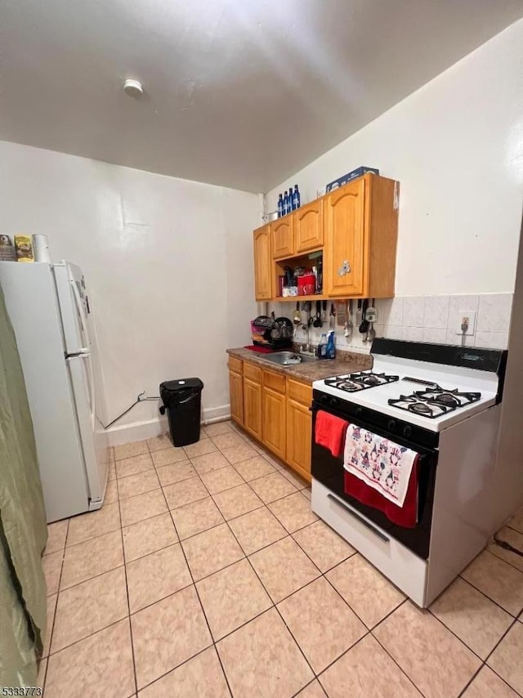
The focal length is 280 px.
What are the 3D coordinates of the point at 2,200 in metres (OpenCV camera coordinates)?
(-2.00, -1.15, 2.19)

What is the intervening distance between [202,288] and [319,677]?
286cm

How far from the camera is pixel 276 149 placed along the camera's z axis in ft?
7.57

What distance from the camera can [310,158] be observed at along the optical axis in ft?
8.12

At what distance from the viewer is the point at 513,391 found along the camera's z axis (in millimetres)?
1511

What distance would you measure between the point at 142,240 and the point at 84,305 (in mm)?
924

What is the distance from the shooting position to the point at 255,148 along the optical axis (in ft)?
7.50

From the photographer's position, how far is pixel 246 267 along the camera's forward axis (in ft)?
10.6

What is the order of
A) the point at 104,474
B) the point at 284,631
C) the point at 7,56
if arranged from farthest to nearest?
the point at 104,474
the point at 7,56
the point at 284,631

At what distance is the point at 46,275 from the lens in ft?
5.37

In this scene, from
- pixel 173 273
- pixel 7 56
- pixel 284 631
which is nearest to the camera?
pixel 284 631

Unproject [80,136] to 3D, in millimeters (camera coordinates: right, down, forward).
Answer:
(-1337, -1572, 2090)

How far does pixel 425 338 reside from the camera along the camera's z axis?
182 cm

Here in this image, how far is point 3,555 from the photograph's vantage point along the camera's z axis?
3.25 ft

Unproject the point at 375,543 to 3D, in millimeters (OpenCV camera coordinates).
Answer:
(577, 983, 1433)

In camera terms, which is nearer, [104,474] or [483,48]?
[483,48]

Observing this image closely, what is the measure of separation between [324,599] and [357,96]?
2.79 meters

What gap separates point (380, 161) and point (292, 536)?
252 cm

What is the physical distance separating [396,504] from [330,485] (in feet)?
1.59

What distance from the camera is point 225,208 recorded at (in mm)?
3043

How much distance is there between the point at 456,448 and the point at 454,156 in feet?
5.17

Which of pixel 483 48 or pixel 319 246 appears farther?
pixel 319 246

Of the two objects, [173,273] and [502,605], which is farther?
[173,273]
